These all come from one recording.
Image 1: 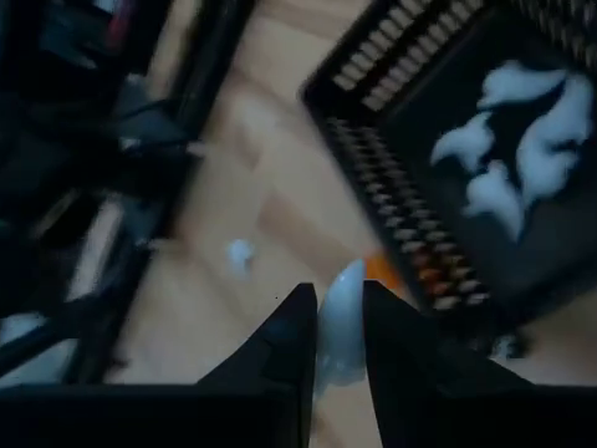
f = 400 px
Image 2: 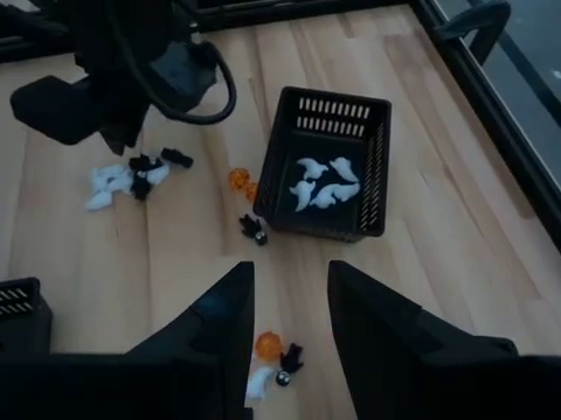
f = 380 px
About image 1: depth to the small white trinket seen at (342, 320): 10.4 centimetres
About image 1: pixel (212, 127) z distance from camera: 39.2 centimetres
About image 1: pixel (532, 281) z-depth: 17.4 centimetres
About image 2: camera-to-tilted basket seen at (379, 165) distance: 37.2 centimetres
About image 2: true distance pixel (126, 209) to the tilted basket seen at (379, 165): 25.6 centimetres
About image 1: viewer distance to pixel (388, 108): 23.7 centimetres
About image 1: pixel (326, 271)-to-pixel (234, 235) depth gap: 7.6 centimetres
